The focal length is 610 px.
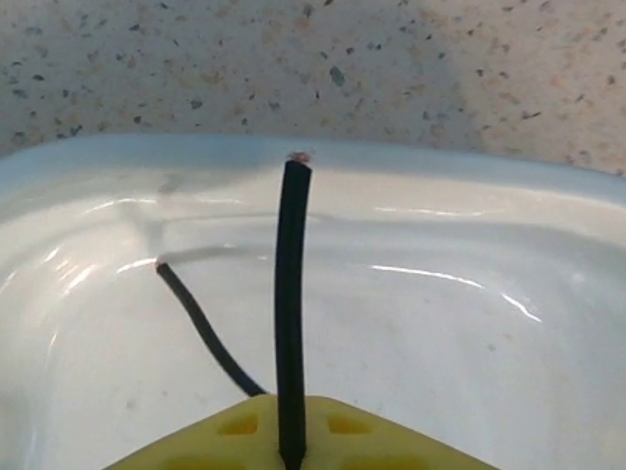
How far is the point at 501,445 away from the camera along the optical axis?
156mm

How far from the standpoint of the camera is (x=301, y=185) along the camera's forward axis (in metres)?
0.08

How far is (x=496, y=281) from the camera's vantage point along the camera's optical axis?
0.15 meters

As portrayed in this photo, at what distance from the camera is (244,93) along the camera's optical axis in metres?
0.16

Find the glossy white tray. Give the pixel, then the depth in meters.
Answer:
[533,338], 0.157 meters

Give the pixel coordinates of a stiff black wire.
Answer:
(288, 292)

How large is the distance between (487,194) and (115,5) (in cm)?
11.3

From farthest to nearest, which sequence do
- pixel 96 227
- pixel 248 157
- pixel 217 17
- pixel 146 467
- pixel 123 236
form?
pixel 217 17, pixel 123 236, pixel 96 227, pixel 248 157, pixel 146 467

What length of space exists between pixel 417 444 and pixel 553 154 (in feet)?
0.37

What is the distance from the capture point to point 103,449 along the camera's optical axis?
148 mm

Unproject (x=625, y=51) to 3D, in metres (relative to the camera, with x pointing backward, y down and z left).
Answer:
(-0.168, -0.051, -0.087)

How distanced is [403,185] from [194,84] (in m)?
0.08

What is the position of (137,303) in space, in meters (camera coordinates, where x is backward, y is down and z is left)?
(-0.150, 0.017, 0.044)

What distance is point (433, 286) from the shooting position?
15.6 cm

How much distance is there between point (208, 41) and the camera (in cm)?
15.8

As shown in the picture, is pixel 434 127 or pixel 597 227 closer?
pixel 597 227

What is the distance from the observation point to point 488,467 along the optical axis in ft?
0.23

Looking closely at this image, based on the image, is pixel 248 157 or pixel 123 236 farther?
pixel 123 236
